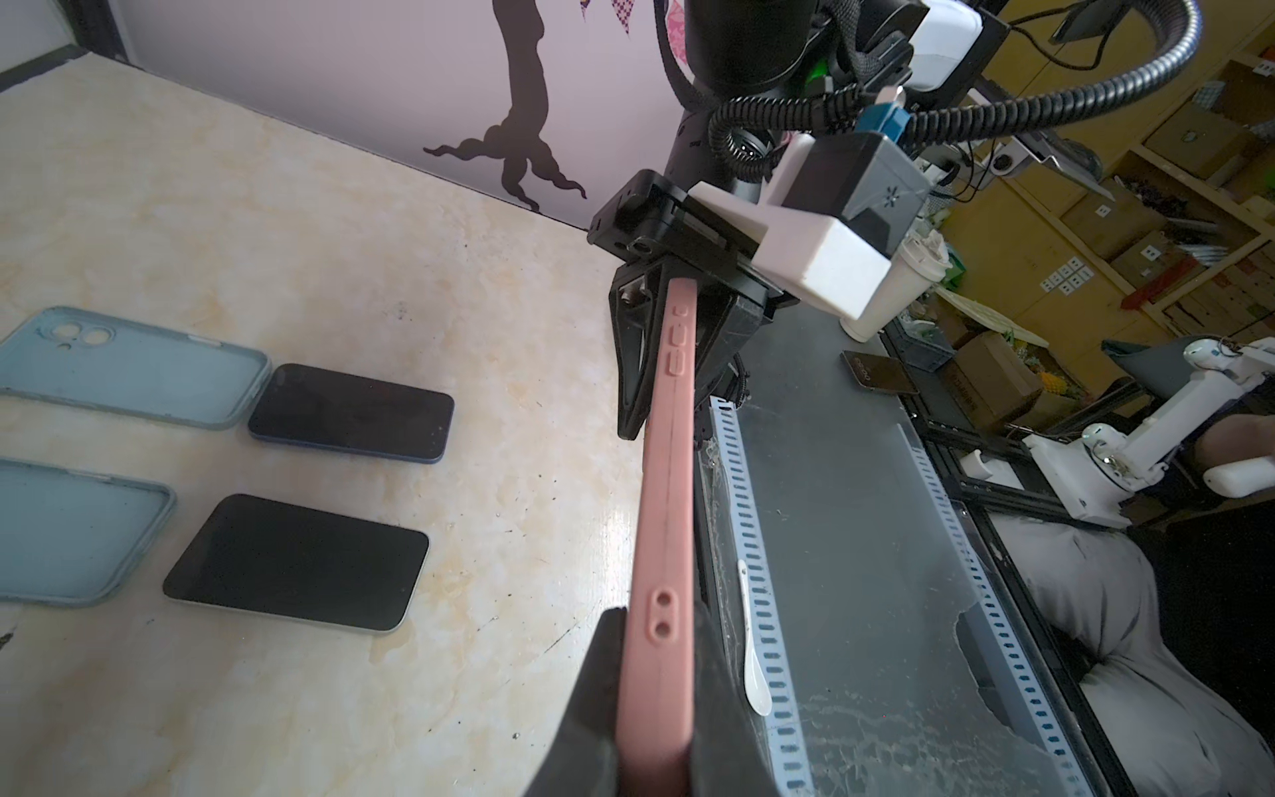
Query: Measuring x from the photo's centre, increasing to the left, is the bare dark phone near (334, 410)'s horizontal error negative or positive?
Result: positive
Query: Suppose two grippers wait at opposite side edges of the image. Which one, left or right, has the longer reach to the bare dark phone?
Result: right
